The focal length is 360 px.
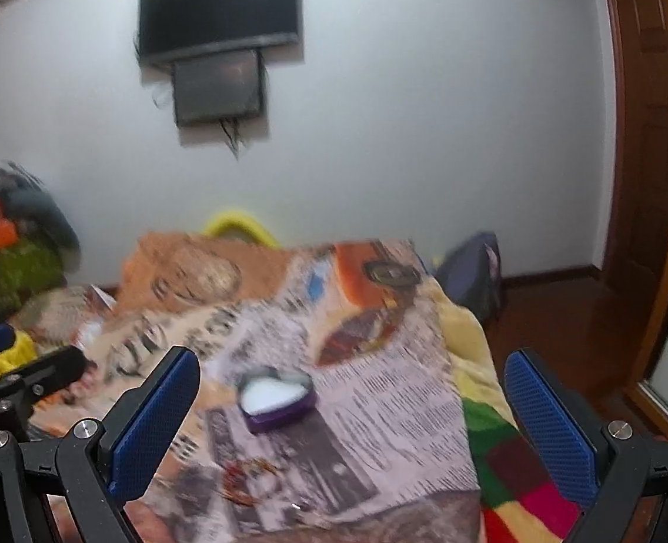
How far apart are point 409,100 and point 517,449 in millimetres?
1472

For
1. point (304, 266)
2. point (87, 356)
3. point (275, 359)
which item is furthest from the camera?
point (304, 266)

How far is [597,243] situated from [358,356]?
202.0cm

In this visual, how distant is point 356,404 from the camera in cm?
42.1

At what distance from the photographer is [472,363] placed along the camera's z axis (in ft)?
1.964

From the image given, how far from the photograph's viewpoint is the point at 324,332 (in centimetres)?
57.0

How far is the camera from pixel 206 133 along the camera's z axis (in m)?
1.436

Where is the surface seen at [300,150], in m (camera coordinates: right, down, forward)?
(-0.146, -0.517, 1.501)

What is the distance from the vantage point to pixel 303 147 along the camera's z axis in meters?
1.497

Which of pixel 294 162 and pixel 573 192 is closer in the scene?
pixel 294 162

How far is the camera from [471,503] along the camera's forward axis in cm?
25.9

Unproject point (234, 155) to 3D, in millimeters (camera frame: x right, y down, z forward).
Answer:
(-436, -501, 1484)

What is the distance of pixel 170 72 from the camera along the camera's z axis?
1.310 m

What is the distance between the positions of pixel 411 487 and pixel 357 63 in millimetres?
1530

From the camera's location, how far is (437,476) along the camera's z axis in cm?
29.7

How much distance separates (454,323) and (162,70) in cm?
154.0

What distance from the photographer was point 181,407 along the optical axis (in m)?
0.100

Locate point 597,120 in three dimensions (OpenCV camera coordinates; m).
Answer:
(1.476, -0.826, 1.507)

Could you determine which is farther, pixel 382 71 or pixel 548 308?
pixel 548 308

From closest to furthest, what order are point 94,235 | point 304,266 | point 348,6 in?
point 304,266, point 348,6, point 94,235

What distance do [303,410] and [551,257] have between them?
1.913m

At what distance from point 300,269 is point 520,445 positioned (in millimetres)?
719

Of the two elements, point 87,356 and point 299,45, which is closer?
point 87,356
